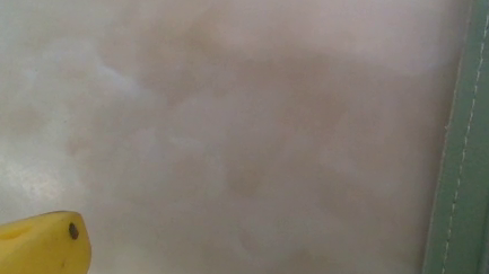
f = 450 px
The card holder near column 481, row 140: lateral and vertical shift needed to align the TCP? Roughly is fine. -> right 4 cm, then up 2 cm
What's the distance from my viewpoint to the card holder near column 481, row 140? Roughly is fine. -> around 10 cm
